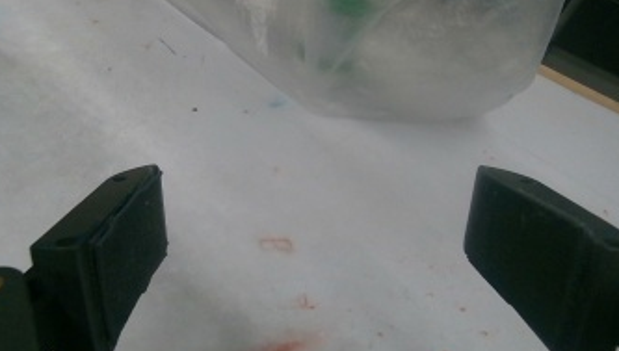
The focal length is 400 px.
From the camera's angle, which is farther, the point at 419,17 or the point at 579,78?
the point at 579,78

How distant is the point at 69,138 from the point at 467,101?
0.224 m

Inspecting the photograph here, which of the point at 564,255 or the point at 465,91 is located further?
the point at 465,91

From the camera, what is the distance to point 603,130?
337mm

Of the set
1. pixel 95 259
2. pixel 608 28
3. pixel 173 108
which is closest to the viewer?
pixel 95 259

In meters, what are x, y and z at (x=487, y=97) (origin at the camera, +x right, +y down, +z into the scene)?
(0.108, -0.048, 0.253)

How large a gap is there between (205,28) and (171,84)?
7.9 cm

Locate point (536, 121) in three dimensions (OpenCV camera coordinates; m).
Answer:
(0.172, -0.041, 0.317)

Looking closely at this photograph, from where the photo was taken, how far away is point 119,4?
285 mm

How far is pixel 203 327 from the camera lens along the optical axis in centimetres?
13.6

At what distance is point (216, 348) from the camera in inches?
5.22

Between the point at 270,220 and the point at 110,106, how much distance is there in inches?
4.18

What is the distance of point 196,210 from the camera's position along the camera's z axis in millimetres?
171

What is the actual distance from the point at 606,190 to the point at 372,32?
0.184 meters

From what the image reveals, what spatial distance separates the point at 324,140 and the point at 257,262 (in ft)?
0.306

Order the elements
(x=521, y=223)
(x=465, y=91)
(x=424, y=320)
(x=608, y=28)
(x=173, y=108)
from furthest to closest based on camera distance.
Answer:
(x=608, y=28) > (x=465, y=91) > (x=173, y=108) > (x=424, y=320) > (x=521, y=223)

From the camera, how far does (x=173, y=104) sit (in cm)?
21.8

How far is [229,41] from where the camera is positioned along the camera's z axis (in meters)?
0.277

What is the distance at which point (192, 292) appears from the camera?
5.67 inches

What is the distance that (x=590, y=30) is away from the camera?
1391mm

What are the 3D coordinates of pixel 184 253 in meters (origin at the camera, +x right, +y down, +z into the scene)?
(-0.049, 0.031, 0.155)

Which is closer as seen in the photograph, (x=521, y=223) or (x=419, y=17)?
(x=521, y=223)

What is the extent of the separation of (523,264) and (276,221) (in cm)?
10.8
